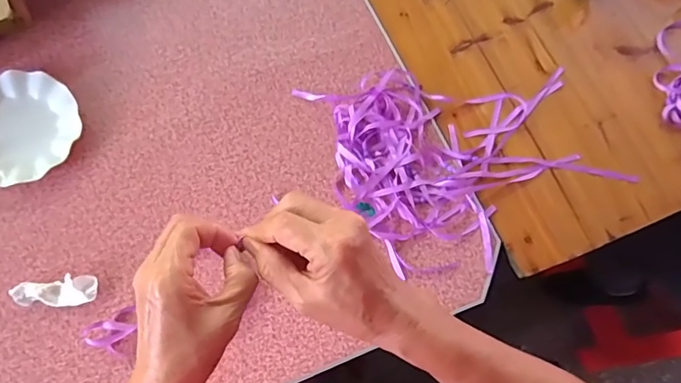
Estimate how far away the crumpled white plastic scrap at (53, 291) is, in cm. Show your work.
Edge pixels: (8, 291), (98, 291)
Real size: about 12.4 cm
Size in the image = 98 - 8 = 90 px
Focal length: about 470 px
Distance = focal length * real size / size in the image = 470 * 12.4 / 90 = 64.8 cm
